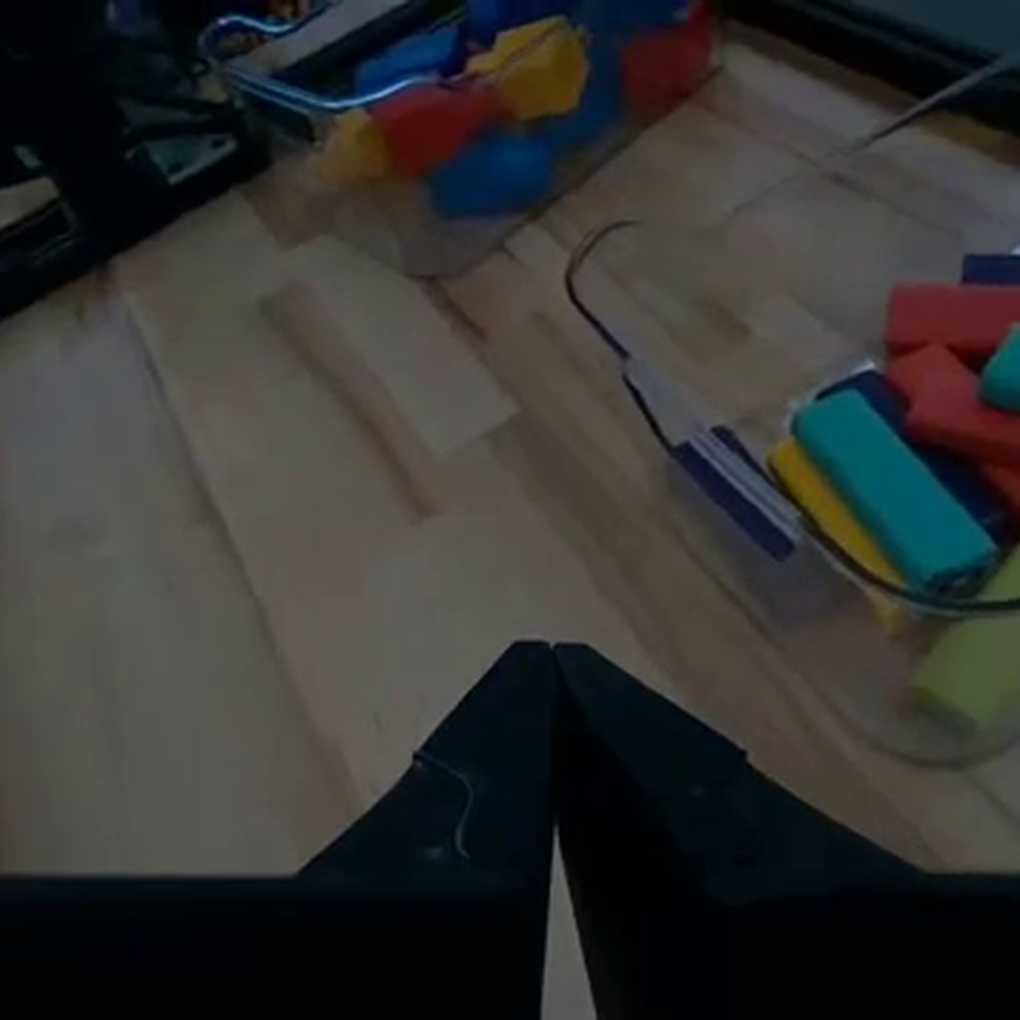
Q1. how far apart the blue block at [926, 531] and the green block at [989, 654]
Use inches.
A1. 1.5 inches

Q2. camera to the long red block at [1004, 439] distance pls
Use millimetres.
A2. 285 millimetres

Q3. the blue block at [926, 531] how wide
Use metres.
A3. 0.026 metres

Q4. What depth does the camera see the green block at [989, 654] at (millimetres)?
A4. 260 millimetres

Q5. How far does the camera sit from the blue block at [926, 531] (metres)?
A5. 0.271 metres

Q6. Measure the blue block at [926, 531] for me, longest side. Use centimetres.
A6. 7.6 centimetres

